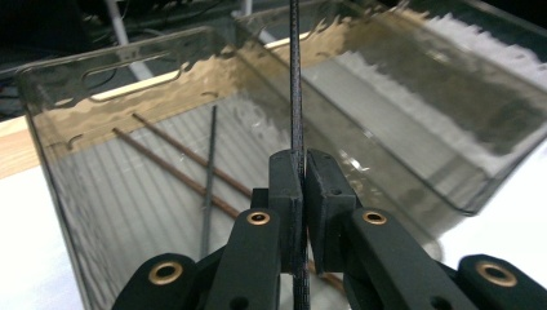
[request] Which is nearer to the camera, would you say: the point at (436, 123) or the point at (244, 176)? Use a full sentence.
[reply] Between the point at (244, 176) and the point at (436, 123), the nearer to the camera turns out to be the point at (244, 176).
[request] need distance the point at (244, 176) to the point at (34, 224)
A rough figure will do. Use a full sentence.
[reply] From the point at (244, 176) to the point at (34, 224) it is 160 millimeters.
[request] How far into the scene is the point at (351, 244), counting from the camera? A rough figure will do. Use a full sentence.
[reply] The camera is separated from the point at (351, 244) by 72 millimeters.
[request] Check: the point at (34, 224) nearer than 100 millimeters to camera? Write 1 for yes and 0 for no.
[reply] 0
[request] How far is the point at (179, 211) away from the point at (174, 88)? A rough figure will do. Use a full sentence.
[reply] The distance separating the point at (179, 211) and the point at (174, 88) is roughly 131 millimeters.
